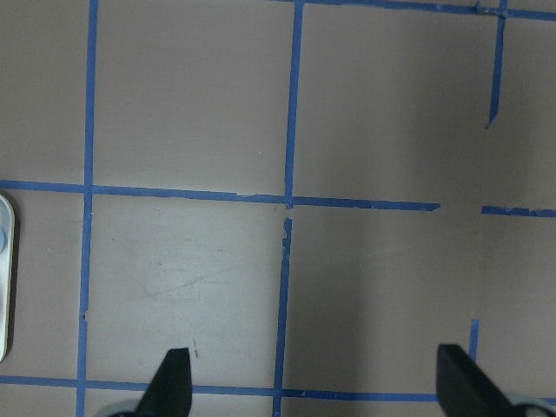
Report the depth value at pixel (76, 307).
48.7 centimetres.
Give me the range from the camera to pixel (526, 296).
50.2 centimetres.
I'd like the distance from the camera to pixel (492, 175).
49.3 centimetres.
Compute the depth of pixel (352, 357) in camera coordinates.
49.9 centimetres.
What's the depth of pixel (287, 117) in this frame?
48.2 centimetres.
